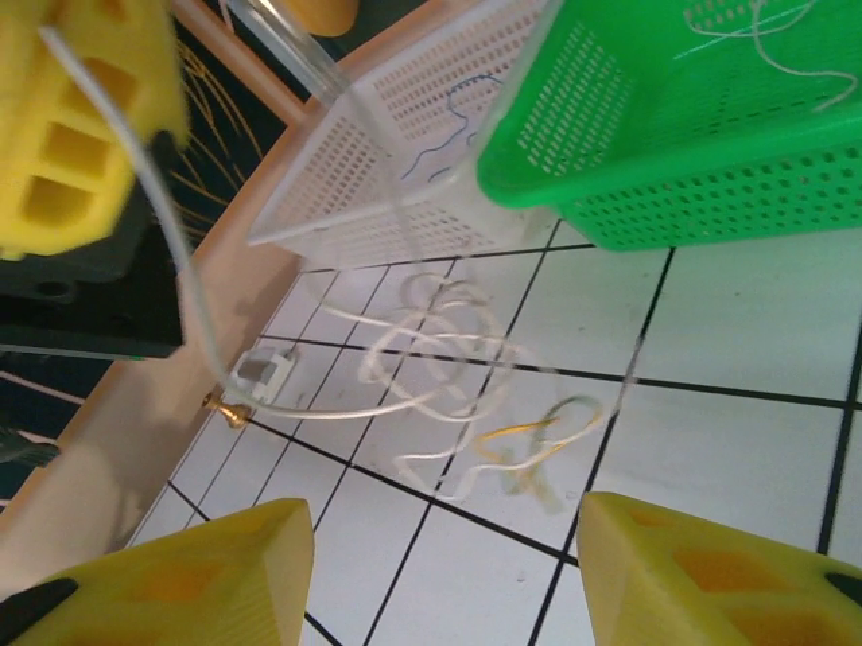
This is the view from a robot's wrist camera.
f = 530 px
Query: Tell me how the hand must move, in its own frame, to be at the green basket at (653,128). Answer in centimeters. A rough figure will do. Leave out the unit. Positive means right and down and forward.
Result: 16, -3, 34
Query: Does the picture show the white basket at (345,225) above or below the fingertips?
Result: above
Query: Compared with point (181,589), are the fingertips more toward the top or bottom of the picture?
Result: top
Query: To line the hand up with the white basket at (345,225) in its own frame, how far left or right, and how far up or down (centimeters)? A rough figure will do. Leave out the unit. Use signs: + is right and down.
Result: -7, 5
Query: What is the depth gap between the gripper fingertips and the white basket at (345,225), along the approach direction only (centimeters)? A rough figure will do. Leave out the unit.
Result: 37
